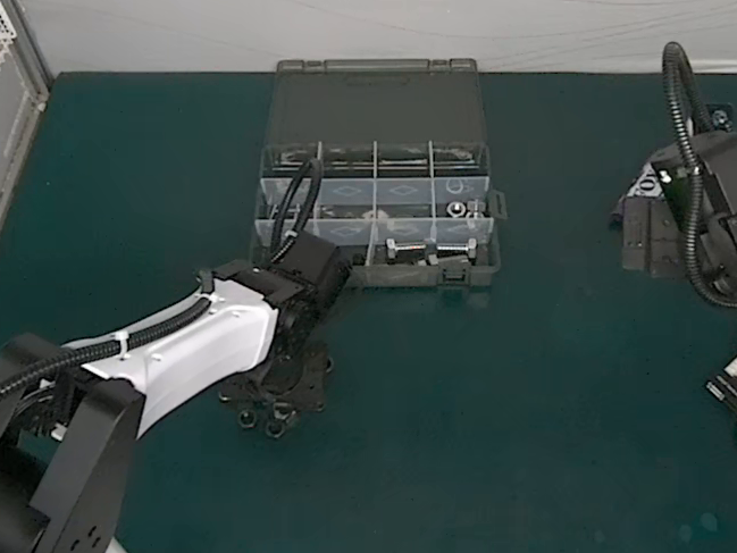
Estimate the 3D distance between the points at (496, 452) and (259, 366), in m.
0.363
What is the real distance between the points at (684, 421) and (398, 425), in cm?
31.4
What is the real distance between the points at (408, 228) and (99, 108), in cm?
51.2
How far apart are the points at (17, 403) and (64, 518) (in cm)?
6.6
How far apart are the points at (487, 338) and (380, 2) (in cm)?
48.4
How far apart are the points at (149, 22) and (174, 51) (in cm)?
6.5
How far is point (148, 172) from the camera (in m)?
1.092
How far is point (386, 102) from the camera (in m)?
1.189
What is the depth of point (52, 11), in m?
1.179
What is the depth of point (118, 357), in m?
0.509
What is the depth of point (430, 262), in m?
1.012
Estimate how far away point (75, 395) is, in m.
0.497
